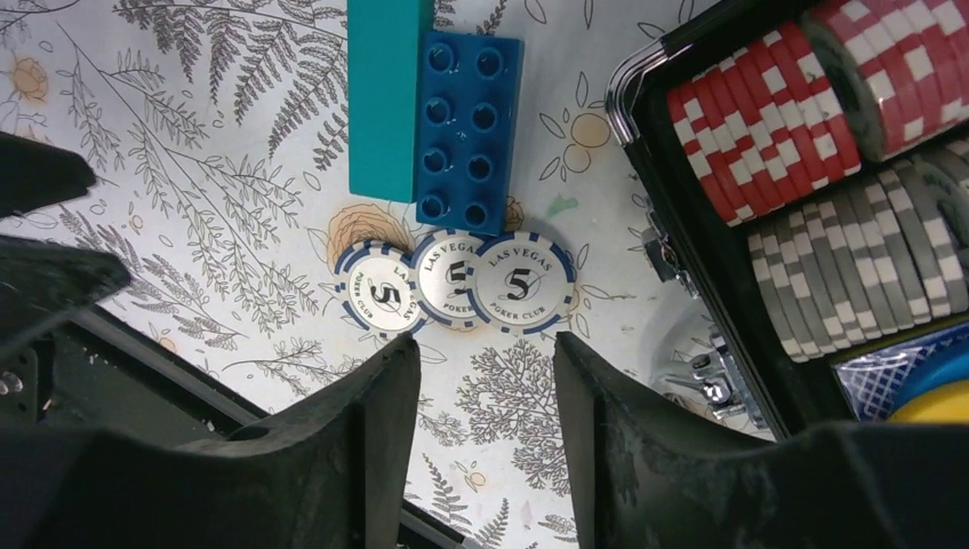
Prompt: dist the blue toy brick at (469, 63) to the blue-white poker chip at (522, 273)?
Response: 7.3 cm

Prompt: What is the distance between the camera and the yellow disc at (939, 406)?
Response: 12.6 cm

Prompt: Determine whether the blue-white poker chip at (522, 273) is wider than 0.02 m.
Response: yep

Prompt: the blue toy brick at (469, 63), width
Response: 3.3 cm

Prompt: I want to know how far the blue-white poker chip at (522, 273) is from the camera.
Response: 18.1 cm

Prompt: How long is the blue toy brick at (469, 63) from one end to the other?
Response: 6.3 cm

